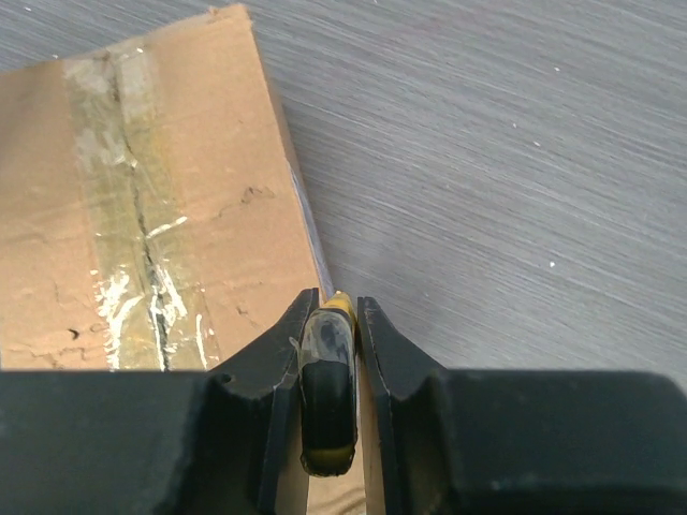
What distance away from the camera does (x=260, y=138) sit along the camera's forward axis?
0.214 metres

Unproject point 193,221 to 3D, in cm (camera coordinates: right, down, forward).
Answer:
(-7.6, -1.8, 21.0)

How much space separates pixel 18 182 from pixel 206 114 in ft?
0.348

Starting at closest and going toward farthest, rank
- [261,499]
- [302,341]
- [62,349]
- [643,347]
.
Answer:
1. [261,499]
2. [302,341]
3. [62,349]
4. [643,347]

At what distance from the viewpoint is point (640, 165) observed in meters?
0.304

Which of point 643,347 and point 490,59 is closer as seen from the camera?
point 643,347

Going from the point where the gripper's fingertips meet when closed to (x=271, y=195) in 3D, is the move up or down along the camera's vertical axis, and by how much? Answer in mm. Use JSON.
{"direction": "up", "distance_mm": 48}

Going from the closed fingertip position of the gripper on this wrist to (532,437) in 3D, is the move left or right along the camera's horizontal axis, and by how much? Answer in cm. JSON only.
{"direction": "right", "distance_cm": 1.7}

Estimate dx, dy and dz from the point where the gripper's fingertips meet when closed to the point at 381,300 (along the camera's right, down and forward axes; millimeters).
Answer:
(29, 13, 150)

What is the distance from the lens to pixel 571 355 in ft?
0.933

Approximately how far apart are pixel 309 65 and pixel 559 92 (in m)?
0.195

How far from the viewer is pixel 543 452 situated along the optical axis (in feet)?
0.100

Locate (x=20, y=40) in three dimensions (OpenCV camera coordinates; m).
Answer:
(-0.277, -0.185, 0.356)

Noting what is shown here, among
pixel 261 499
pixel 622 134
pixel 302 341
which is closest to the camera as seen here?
pixel 261 499

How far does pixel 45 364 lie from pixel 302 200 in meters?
0.148

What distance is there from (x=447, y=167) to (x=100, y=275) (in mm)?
237

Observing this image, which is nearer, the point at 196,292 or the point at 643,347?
the point at 196,292

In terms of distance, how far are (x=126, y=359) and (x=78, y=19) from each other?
0.322 meters

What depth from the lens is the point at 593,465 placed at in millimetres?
30

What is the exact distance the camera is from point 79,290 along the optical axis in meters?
0.208

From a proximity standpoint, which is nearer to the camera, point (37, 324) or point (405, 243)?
point (37, 324)

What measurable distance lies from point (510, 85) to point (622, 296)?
0.576 feet

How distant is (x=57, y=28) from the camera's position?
14.03 inches

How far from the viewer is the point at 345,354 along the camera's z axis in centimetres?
9.4

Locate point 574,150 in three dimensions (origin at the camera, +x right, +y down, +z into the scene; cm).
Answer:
(17.0, -7.9, 30.9)

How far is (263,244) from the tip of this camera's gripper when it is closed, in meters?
0.071

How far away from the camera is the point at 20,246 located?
0.700ft
